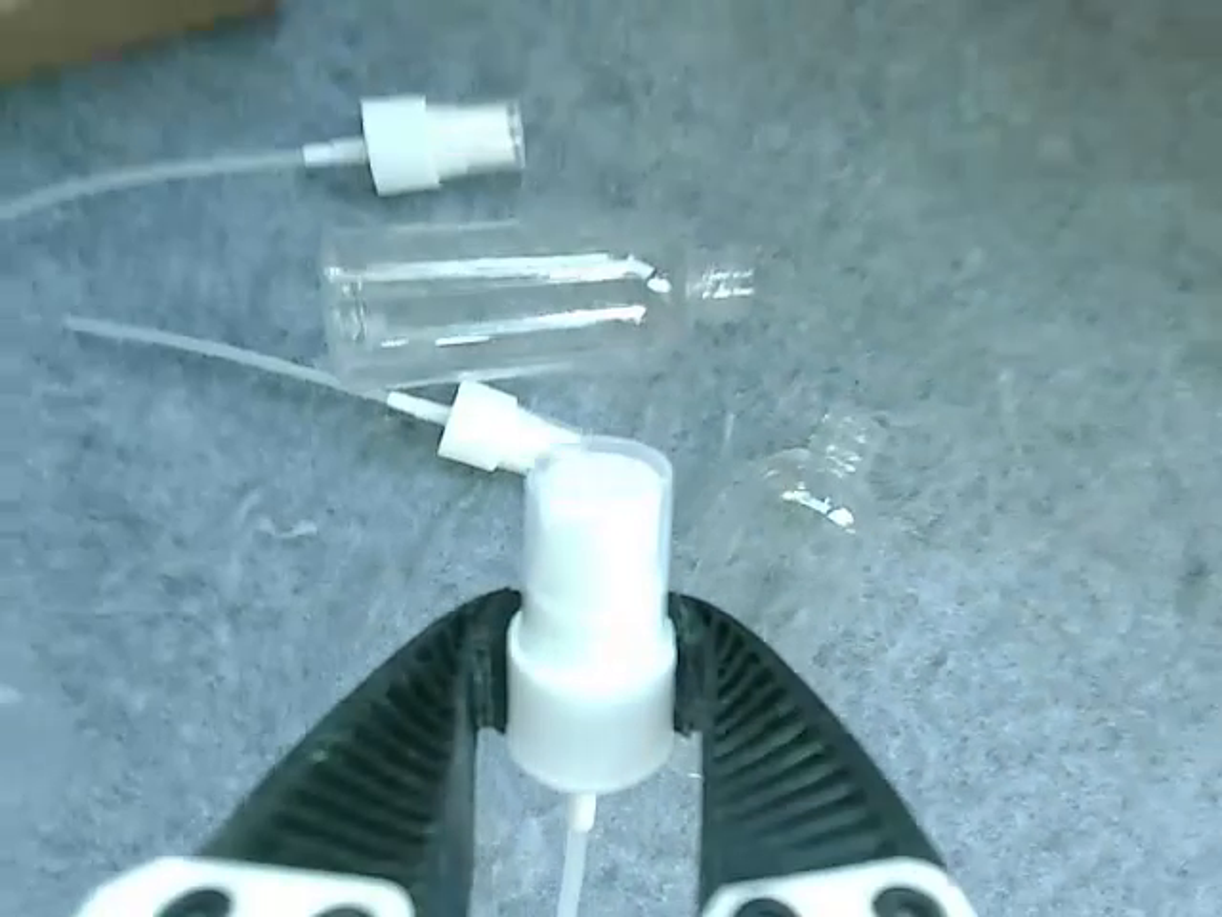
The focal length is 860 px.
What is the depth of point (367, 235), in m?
0.247
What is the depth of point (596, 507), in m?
0.115
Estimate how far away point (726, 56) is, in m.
0.252
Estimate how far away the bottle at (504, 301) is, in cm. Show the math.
Physical span ~ 12.6 cm
Edge pixels: (324, 310), (753, 290)
Span in the image = sqrt((753 - 324)**2 + (310 - 290)**2) = 429 px
Depth = focal length * physical span / span in the image = 860 * 12.6 / 429 = 25.3 cm
